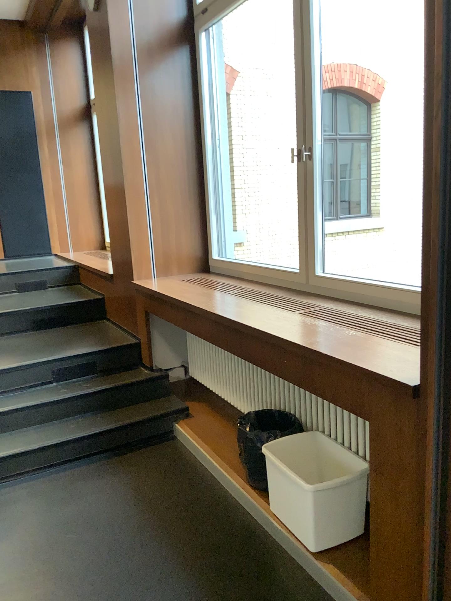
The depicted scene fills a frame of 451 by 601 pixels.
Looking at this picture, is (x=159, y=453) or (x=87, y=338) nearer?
(x=159, y=453)

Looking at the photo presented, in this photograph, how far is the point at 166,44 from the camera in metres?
3.61

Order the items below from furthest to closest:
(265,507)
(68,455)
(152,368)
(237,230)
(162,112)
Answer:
(237,230) → (152,368) → (162,112) → (68,455) → (265,507)

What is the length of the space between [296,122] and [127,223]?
1608mm

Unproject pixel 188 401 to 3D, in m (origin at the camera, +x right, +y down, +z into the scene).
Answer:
(-0.26, 0.78, 3.61)

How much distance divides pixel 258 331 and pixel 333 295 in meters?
0.67

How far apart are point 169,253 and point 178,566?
2.30m

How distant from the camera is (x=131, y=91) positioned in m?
3.54

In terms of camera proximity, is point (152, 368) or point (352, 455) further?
point (152, 368)

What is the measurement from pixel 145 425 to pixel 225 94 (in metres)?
2.52

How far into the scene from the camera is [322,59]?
3184 mm

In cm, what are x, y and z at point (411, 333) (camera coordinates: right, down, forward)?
(70, 15, 189)

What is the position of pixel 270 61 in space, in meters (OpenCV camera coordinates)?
(0.35, -1.76, 3.78)

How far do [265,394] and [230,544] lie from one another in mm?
847

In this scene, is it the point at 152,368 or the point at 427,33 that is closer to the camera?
the point at 427,33

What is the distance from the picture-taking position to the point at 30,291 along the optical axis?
4793mm

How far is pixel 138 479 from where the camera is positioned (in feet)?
9.16

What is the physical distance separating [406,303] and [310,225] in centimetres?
78

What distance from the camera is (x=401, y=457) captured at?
4.90 ft

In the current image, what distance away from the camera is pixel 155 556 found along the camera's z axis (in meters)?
2.17

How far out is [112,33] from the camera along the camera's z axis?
136 inches

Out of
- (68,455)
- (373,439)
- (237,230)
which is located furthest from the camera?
(237,230)

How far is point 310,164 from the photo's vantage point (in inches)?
107
